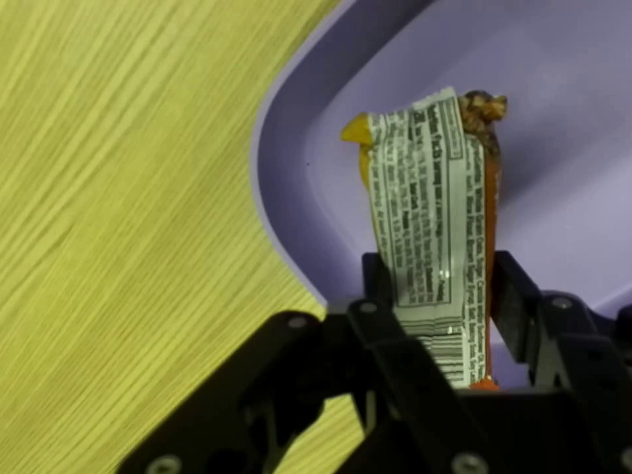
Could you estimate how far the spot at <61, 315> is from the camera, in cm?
28.8 centimetres.
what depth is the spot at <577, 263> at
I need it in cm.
21.0 centimetres.
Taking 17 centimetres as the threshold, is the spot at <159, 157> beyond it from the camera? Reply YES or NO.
YES.
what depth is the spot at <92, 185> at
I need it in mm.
247 millimetres.
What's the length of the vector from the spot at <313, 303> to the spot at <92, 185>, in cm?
12.4 centimetres.
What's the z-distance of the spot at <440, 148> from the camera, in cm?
14.6 centimetres.
